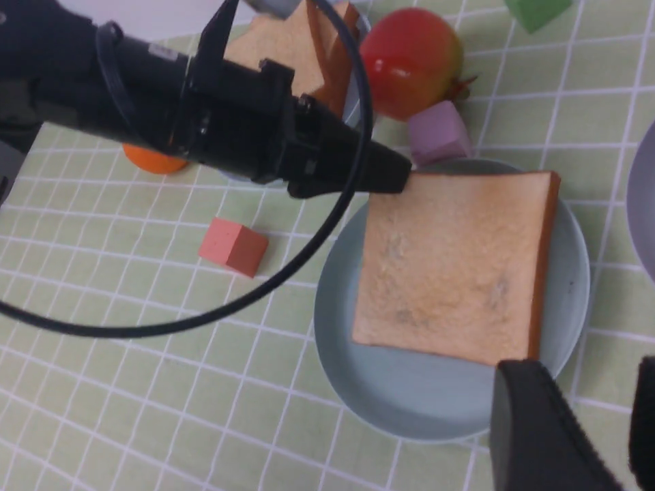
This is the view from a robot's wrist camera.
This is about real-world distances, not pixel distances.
The Euclidean distance from pixel (530, 78) to pixel (362, 249) measures 17.3 cm.
The z-distance from the camera to pixel (194, 94) is 33.3 cm.
In camera coordinates, pixel (362, 249) has a depth of 45.9 cm.
Of pixel (402, 103) and pixel (568, 275), the lower depth value goes to pixel (568, 275).
How much farther pixel (530, 78) is than pixel (546, 384) from the camera: 34.7 cm.
Measured point to point, pixel (546, 384) and pixel (568, 275) are 28.7 cm apart.
From where the picture was taken, pixel (265, 450) is about 44.0 cm away.
The segment joining pixel (194, 94) and pixel (402, 103) has a length of 16.4 cm.
